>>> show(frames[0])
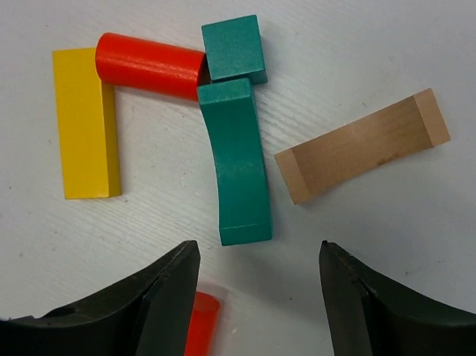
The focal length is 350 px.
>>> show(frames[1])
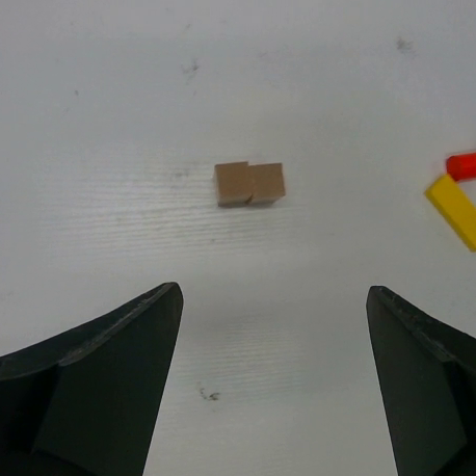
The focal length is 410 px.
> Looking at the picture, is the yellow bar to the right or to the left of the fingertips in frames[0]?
left
